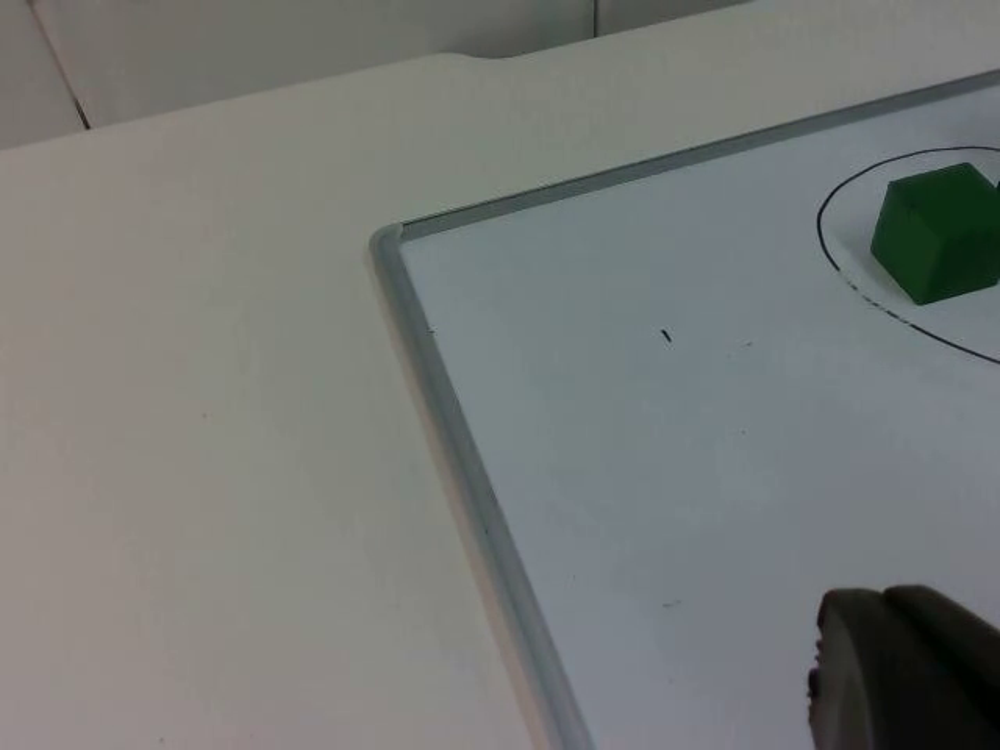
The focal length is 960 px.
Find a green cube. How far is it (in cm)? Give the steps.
Location: (938, 235)
Edge pixels: (935, 169), (935, 302)
Apparent size = 302 - 169 = 133 px
Real size ≈ 7.1 cm
Distance = focal length × real size / apparent size = 960 × 7.1 / 133 = 51.2 cm
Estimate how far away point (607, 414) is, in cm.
48.9
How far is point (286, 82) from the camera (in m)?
0.72
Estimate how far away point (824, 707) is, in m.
0.12
